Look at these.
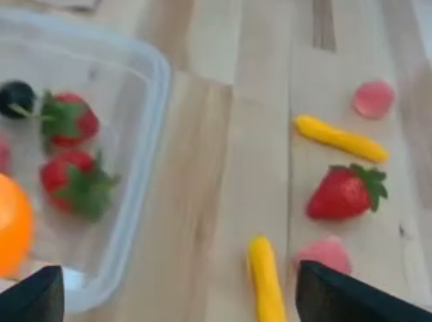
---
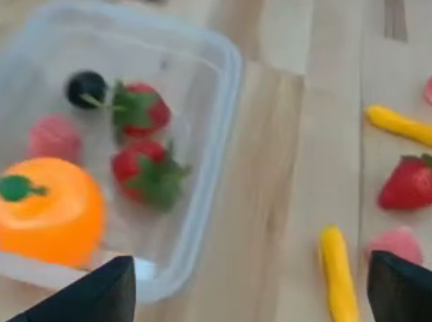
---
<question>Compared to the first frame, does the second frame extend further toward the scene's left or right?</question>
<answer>left</answer>
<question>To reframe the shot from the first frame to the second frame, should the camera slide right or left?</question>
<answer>left</answer>
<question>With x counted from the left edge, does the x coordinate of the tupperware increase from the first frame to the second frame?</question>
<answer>yes</answer>
